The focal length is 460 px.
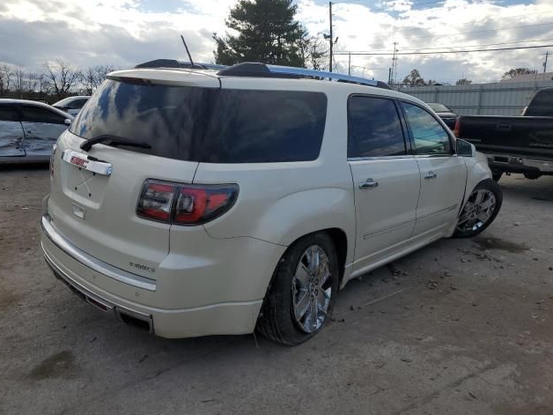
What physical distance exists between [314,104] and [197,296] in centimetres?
152

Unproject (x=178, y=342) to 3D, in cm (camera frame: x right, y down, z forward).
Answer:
(-67, 92, 312)

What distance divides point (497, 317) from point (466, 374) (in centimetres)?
100

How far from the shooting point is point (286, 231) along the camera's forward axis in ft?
8.88

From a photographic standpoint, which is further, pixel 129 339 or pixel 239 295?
pixel 129 339

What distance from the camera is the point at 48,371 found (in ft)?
9.11

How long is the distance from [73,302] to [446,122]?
1634cm

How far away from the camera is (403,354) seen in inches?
122

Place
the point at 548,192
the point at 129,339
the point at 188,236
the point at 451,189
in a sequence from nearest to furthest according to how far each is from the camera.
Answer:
the point at 188,236
the point at 129,339
the point at 451,189
the point at 548,192

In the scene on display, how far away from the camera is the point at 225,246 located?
249 cm

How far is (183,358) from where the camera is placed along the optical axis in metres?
2.97

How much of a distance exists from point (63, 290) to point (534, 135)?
7.33 metres

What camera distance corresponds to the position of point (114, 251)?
8.53ft

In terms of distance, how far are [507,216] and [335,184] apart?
4.95 m

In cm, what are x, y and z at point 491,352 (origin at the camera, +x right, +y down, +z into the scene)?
(149, 100, 315)

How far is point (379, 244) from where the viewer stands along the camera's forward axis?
373cm

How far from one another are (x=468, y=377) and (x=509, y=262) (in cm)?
252

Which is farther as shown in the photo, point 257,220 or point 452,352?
point 452,352

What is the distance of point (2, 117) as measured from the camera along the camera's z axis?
880 cm

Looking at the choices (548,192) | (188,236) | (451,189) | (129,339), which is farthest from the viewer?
(548,192)

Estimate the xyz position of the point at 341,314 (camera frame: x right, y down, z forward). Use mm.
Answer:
(518, 854, 3660)

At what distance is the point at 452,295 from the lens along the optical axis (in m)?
4.09

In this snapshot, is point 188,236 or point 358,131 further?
point 358,131
